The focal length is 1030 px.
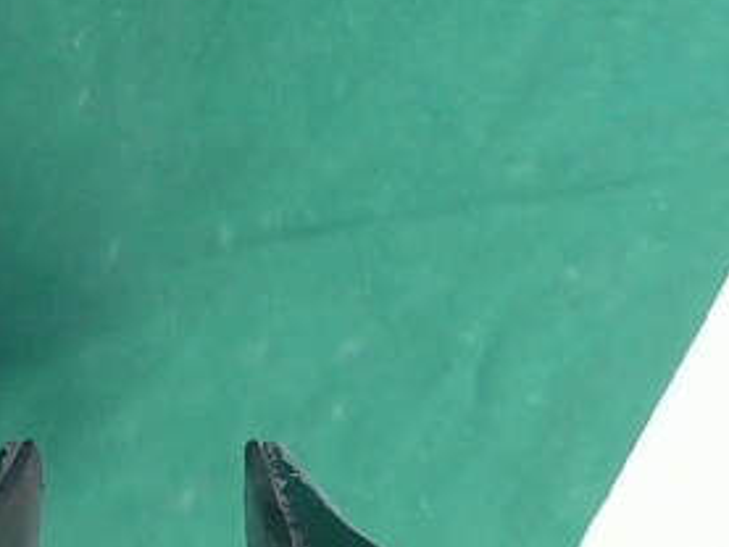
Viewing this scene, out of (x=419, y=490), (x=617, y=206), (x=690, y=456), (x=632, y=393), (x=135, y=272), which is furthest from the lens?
(x=690, y=456)

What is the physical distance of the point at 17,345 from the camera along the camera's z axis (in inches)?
5.84

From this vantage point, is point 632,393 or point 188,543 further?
point 632,393

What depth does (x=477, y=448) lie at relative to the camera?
0.867 ft

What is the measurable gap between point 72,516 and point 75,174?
0.072 metres

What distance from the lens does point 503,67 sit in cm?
18.2

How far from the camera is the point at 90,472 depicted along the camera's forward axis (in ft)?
0.576

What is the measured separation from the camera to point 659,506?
0.371 metres

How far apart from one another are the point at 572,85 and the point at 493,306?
0.172 feet

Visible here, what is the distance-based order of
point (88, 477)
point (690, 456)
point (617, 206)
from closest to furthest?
1. point (88, 477)
2. point (617, 206)
3. point (690, 456)

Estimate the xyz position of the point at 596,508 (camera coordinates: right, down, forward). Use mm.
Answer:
(69, 72, 326)

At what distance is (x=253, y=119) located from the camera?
15.2 cm

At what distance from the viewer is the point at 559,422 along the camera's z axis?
0.281 meters

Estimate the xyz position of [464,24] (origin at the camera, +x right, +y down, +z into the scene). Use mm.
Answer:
(15, -40, 169)

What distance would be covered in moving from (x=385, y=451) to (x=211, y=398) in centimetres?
6.5

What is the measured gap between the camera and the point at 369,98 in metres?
0.165

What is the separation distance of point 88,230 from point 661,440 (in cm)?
23.9

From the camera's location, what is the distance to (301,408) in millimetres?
207

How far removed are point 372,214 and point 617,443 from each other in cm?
15.5

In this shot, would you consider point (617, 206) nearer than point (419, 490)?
Yes

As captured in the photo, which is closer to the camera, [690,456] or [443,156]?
[443,156]

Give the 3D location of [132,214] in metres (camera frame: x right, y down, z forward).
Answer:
(-0.034, -0.009, 0.148)

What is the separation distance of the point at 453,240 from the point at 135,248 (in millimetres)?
73
